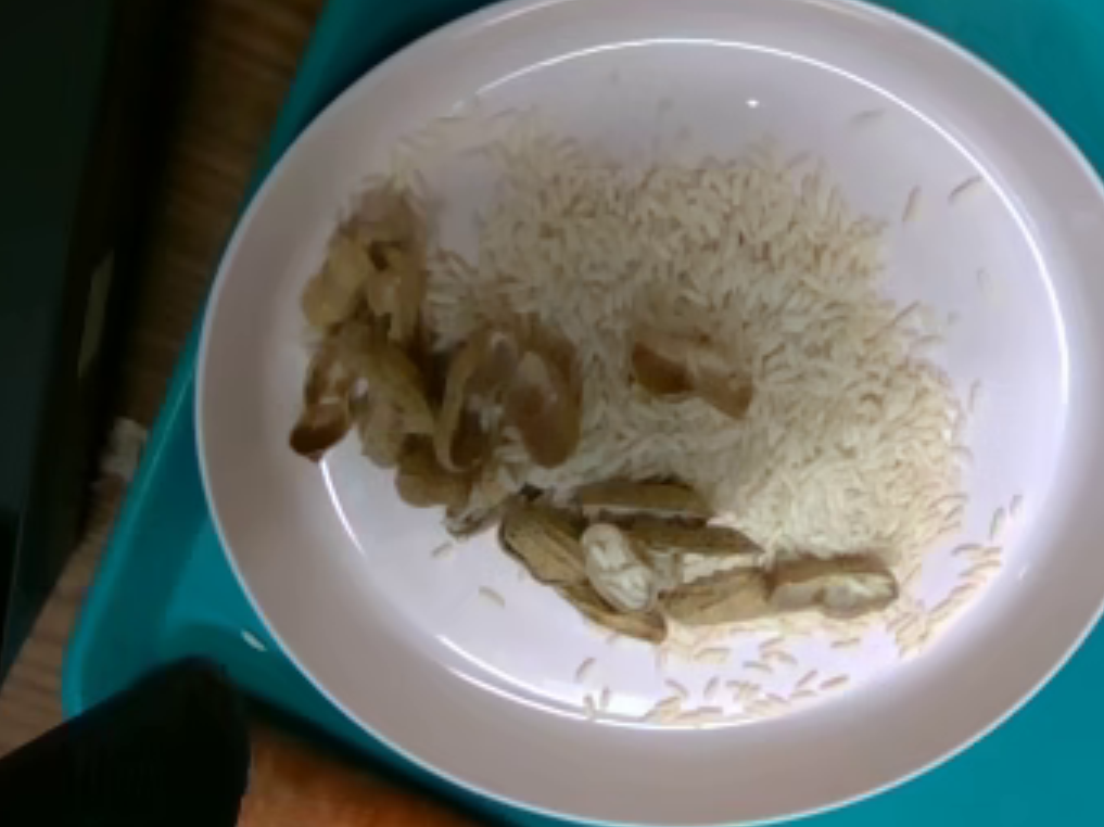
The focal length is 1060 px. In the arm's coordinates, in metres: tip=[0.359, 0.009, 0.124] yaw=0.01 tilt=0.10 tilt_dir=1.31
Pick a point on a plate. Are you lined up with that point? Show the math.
Plate: pixel (646, 63)
Going straight down, the gripper lands at: (671, 313)
Offset right in the picture ≈ -0.005 m
Offset up in the picture ≈ 0.045 m
Picture right, in the arm's axes = (cos(yaw), sin(yaw)) = (cos(0.01), sin(0.01)) = (1.000, 0.010)
Picture up, in the arm's axes = (-sin(yaw), cos(yaw)) = (-0.010, 1.000)
Move = offset right × picture right + offset up × picture up = -0.005 × (1.000, 0.010) + 0.045 × (-0.010, 1.000) = (-0.005, 0.045) m
Goal = tip + move = (0.359, 0.009) + (-0.005, 0.045) = (0.354, 0.054) m
Distance to move = √((-0.005)² + 0.045²) = 0.045 m
Lined up (within 0.02 m)? 0.045 ≥ 0.02, so no
